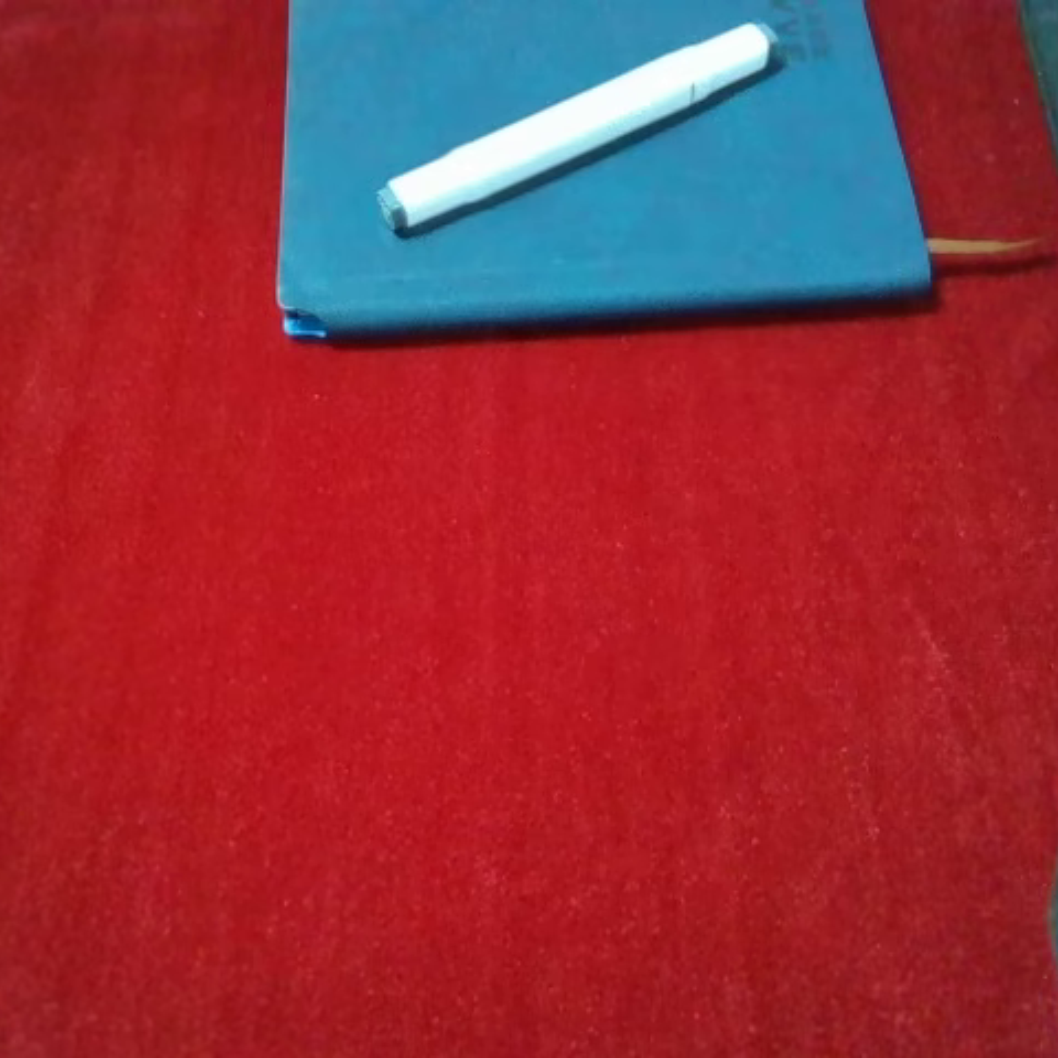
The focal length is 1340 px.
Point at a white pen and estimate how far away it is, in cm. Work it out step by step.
Location: (682, 78)
Endpoints: (381, 213), (774, 38)
Span in pixels = sqrt((774 - 381)**2 + (213 - 38)**2) = 430 px
Real span ~ 15.3 cm
Depth = focal length * real span / span in pixels = 1340 * 15.3 / 430 = 47.7 cm
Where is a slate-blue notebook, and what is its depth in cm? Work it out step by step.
Location: (763, 199)
Endpoints: (285, 168), (904, 168)
Span in pixels = 904 - 285 = 619 px
Real span ~ 20.8 cm
Depth = focal length * real span / span in pixels = 1340 * 20.8 / 619 = 45.0 cm
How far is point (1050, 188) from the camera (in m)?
0.458
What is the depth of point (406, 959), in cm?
34.0
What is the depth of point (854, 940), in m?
0.335
